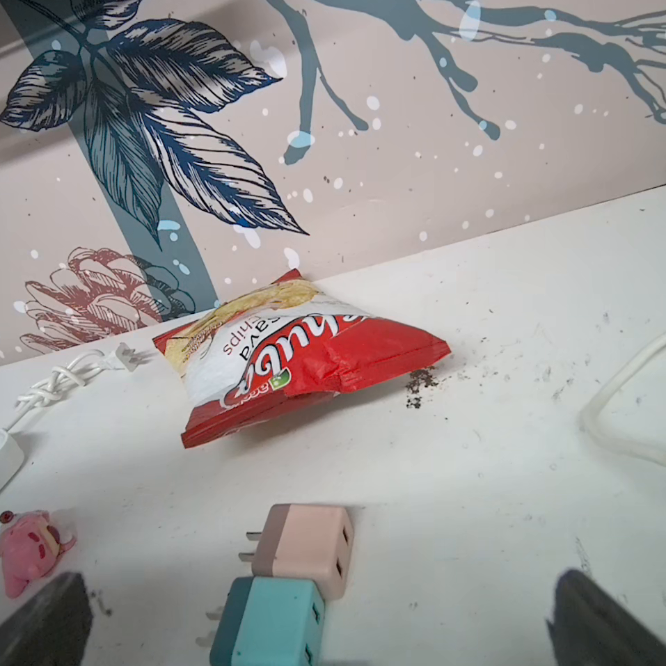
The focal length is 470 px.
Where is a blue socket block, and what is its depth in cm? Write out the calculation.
Pixel: (268, 635)
Edges: (216, 631), (321, 636)
Size in the image = √((321 - 216)² + (636 - 631)²) = 105 px
Real size ≈ 5.0 cm
Depth = focal length · real size / size in the image = 470 · 5.0 / 105 = 22.4 cm
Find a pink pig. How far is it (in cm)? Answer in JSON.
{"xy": [32, 545], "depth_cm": 30.8}
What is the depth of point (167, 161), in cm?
55.4
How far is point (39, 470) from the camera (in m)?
0.428
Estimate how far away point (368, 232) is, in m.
0.573
